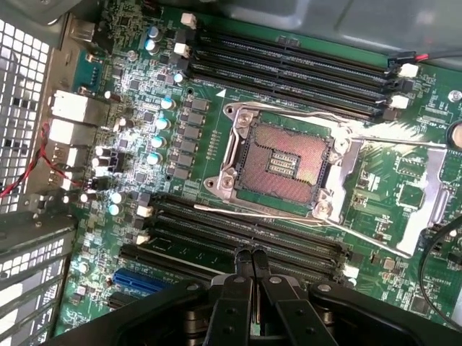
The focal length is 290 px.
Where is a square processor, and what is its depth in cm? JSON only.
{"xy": [283, 162], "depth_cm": 20.3}
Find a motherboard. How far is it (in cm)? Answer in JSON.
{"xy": [234, 122], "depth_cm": 20.1}
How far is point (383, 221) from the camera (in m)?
0.20
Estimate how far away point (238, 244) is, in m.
0.21
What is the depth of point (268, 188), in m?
0.20
